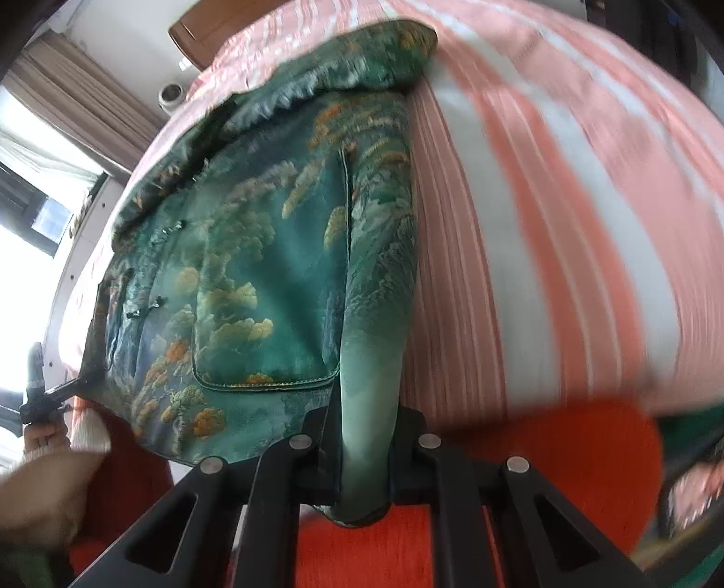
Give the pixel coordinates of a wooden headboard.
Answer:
(208, 23)

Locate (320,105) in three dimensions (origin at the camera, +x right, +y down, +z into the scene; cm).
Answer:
(-4.0, -18.5, 23.9)

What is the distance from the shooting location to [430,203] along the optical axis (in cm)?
17.9

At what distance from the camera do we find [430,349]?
0.145 metres

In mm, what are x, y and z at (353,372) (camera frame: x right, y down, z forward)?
(-3, 25, 89)

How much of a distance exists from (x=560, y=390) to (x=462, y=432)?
0.176ft

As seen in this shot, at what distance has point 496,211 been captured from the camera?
16.1 cm

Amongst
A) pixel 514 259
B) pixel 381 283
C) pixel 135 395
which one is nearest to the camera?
pixel 381 283

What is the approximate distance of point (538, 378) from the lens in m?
0.118

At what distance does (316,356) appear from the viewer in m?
0.141

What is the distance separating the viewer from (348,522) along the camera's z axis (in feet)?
0.220

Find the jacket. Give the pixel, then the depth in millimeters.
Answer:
[264,251], 188 millimeters

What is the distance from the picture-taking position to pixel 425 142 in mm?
204

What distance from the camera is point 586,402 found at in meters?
0.102

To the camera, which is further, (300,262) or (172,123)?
(172,123)

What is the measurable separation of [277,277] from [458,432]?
0.444 ft

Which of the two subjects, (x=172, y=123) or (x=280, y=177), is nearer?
(x=280, y=177)

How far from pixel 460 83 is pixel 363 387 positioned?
0.979 feet

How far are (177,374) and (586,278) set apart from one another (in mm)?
269
